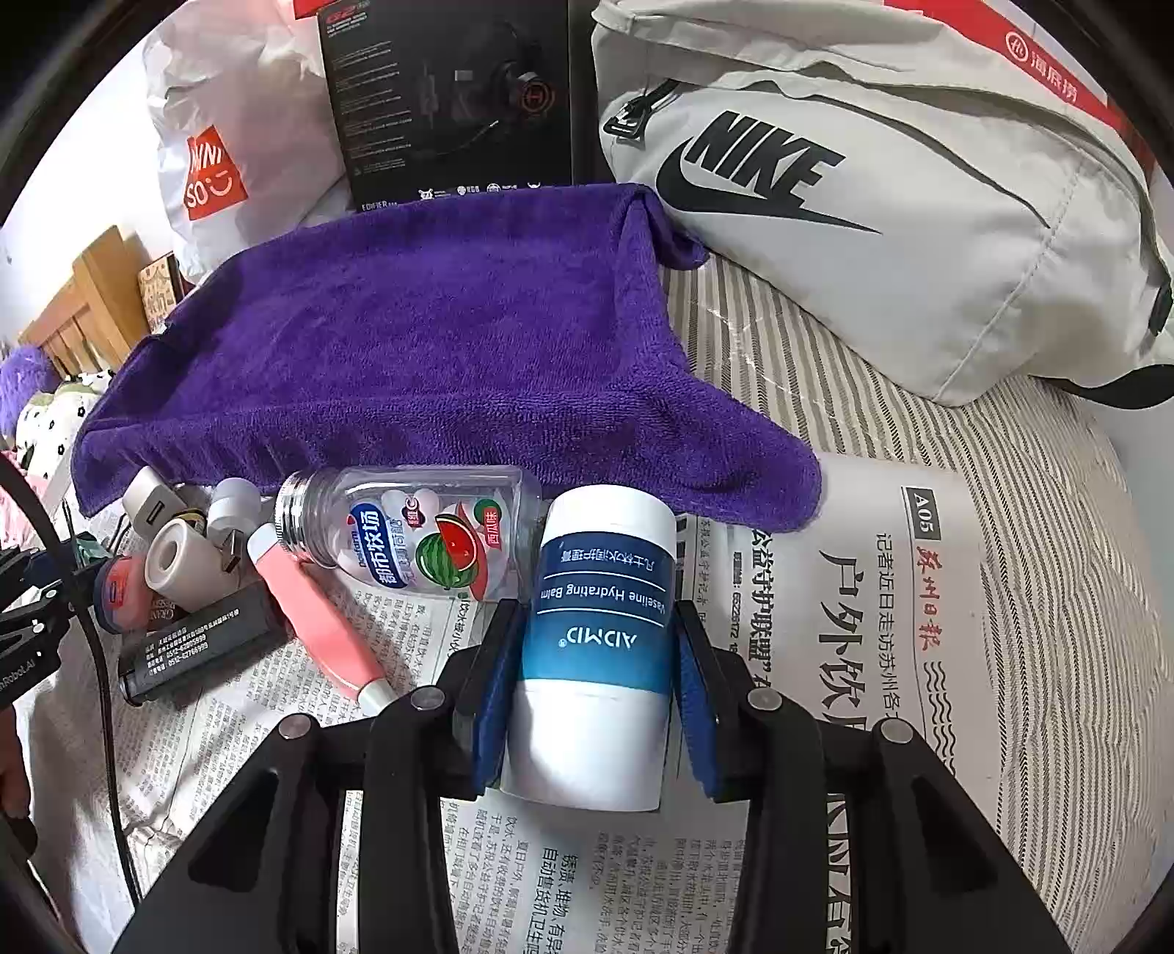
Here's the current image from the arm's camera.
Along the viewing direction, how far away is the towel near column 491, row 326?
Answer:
Approximately 19.7 cm.
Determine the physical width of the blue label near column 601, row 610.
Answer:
Approximately 2.9 cm.
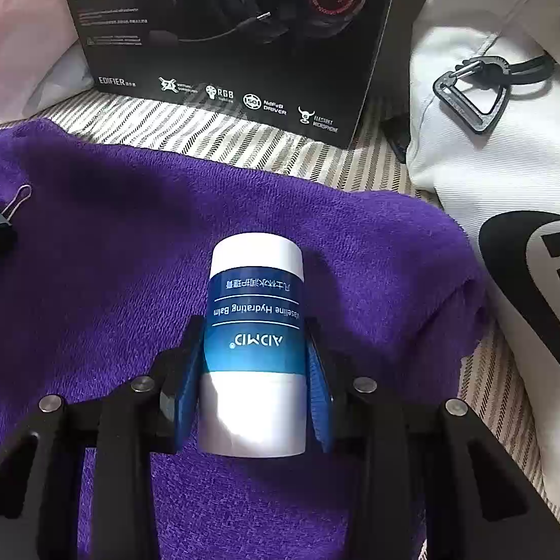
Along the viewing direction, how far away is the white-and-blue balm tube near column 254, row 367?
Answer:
Approximately 8.5 cm.
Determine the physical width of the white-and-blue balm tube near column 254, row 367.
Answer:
Approximately 3.2 cm.
